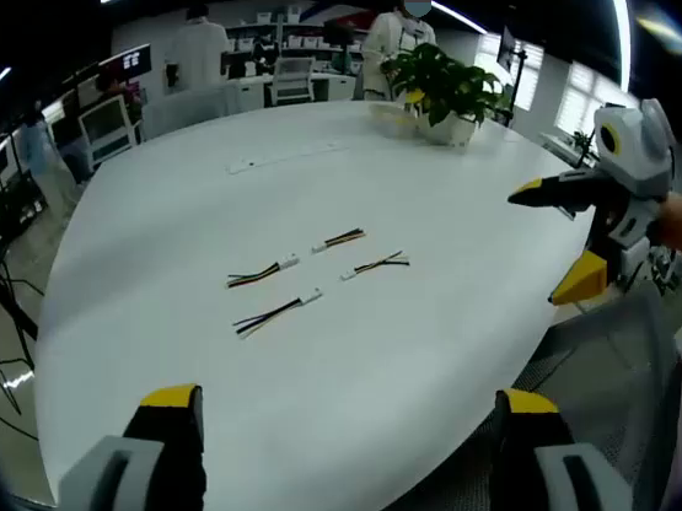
If I'm looking through this camera, how far away is the point at x=258, y=161? (in centimetres) Number only. 54.4
Is the point at x=257, y=176 further away from the camera than the point at x=563, y=327? Yes or no? Yes
Give the depth of the point at x=205, y=241 relative to the camera. (in centimetres) Number only. 34.2
